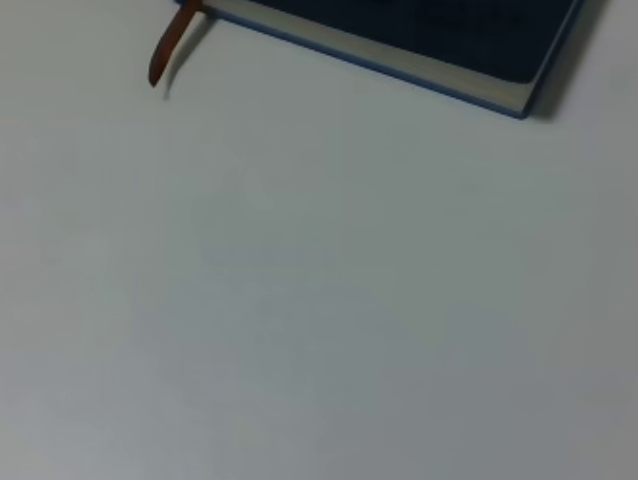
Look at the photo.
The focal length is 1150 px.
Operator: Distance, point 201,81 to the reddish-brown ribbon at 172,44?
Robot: 1.7cm
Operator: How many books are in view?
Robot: There is one book, partly in view.
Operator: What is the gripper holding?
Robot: Nothing visible; no gripper is in view.
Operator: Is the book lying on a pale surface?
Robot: Yes, it is.
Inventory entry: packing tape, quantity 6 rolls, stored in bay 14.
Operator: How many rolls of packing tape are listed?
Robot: The entry lists 6 rolls of packing tape.
